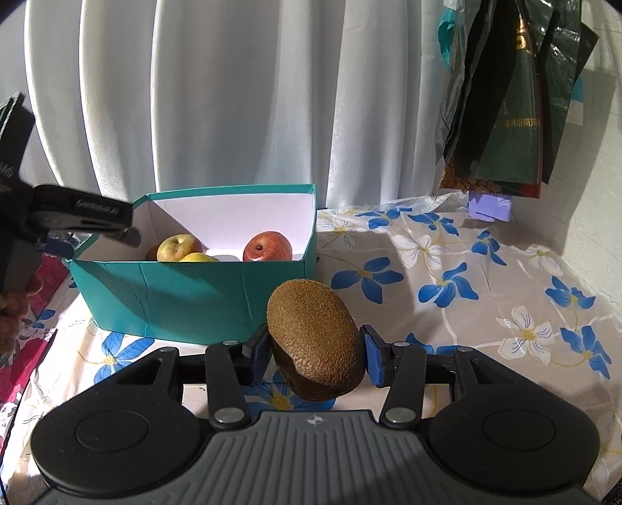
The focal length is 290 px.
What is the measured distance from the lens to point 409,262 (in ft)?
1.395

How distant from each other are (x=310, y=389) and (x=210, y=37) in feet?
1.758

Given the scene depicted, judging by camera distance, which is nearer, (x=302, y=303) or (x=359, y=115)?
(x=302, y=303)

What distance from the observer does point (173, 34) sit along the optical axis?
33.1 cm

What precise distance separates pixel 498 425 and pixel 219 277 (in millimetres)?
231

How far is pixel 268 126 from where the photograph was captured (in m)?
0.497

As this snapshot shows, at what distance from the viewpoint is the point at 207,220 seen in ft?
1.440

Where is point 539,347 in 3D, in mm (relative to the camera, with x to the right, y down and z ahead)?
(274, 104, 264)

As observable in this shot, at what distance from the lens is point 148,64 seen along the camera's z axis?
36.6 centimetres

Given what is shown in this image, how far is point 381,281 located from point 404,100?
0.357 m

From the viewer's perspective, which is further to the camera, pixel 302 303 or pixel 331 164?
pixel 331 164

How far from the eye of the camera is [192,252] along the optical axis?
369 mm

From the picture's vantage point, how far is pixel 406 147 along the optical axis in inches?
21.27

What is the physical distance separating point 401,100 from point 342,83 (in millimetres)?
117

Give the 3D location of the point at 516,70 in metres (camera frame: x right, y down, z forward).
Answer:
(0.259, -0.245, 0.241)

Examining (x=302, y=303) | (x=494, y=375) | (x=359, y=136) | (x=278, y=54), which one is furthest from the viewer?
(x=359, y=136)

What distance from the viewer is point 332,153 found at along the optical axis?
542 millimetres

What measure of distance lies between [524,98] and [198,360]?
1.374 ft

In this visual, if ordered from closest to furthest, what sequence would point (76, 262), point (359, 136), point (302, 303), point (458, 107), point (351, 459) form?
point (351, 459) → point (302, 303) → point (76, 262) → point (458, 107) → point (359, 136)

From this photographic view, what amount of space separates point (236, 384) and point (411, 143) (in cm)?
58.4

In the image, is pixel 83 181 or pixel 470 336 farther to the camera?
pixel 83 181

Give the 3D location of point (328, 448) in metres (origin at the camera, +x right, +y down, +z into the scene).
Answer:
(0.003, 0.036, 0.047)

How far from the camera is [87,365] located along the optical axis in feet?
0.823
